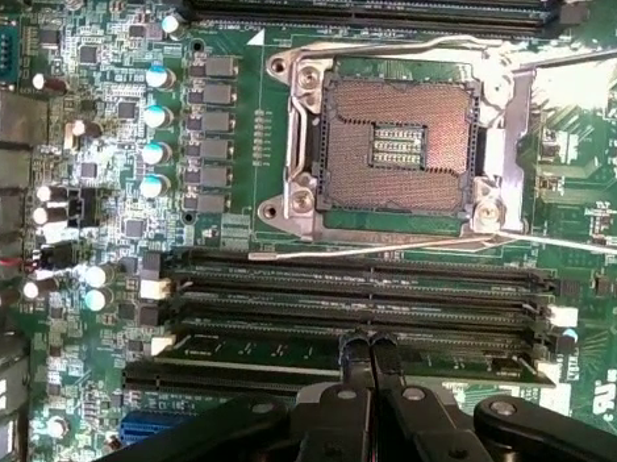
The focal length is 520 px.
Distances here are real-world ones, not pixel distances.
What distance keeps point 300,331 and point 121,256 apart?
3.02 inches

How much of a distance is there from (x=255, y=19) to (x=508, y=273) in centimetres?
13.5

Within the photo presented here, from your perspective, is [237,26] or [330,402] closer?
[330,402]

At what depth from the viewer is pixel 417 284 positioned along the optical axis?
198 mm

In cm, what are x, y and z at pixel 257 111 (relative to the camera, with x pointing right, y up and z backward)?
(-2.0, 4.6, -19.8)

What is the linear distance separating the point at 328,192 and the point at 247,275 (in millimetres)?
45

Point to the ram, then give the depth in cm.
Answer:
(294, 349), 19.3 cm

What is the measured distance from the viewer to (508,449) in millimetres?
96

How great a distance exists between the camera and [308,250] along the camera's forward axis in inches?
7.90

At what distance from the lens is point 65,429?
0.217 meters

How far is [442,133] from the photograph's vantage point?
19.1 centimetres

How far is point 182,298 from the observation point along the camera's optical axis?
0.202 meters

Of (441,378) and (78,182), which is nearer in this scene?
(441,378)

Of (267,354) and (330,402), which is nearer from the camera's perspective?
(330,402)

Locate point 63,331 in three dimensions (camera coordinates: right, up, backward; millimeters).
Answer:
(-98, -40, -214)

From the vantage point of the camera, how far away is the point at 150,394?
214mm

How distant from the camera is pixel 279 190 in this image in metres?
0.201

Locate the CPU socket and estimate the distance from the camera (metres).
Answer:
(388,145), 0.194 metres

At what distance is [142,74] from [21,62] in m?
0.049
